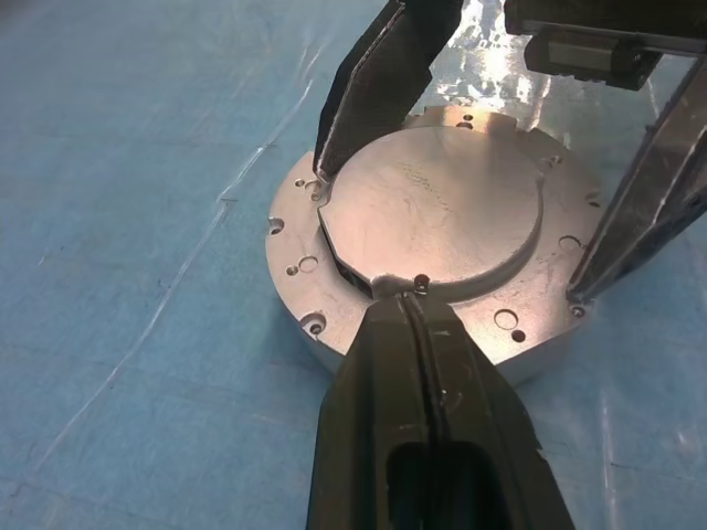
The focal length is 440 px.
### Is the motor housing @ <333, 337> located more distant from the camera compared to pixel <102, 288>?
no

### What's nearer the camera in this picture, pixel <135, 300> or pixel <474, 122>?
pixel <474, 122>

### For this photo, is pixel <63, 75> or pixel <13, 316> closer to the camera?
pixel <13, 316>

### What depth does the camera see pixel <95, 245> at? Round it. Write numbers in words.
eighteen centimetres

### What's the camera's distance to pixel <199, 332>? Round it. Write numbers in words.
fifteen centimetres

